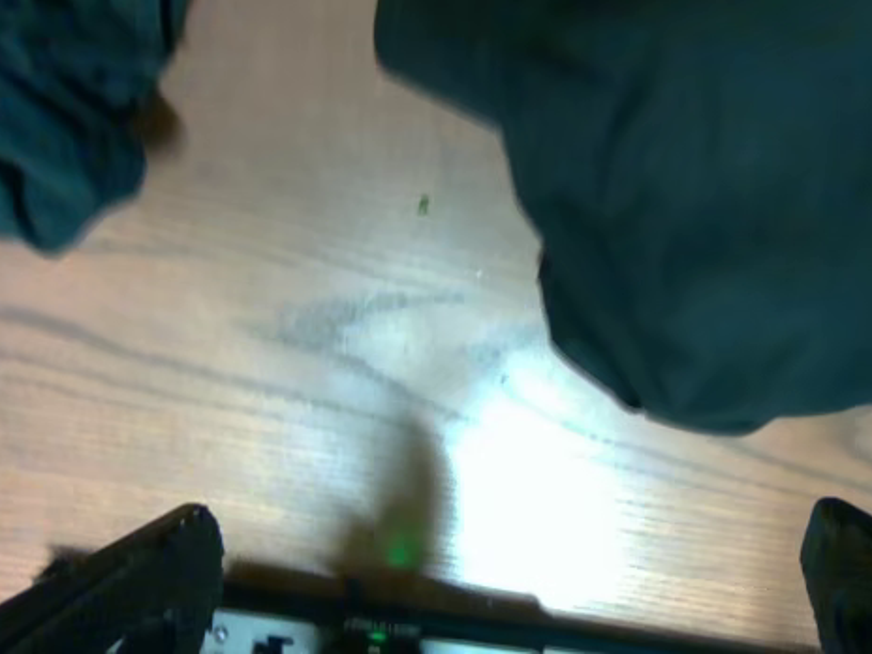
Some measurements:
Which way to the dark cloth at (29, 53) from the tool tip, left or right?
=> Left.
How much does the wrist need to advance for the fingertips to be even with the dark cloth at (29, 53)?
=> 18.6 cm.
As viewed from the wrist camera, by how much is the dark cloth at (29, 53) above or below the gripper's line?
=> Up by 6.1 cm.
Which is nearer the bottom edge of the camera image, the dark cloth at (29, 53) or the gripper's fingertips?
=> The gripper's fingertips.
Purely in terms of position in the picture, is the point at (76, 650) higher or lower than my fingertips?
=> Lower.
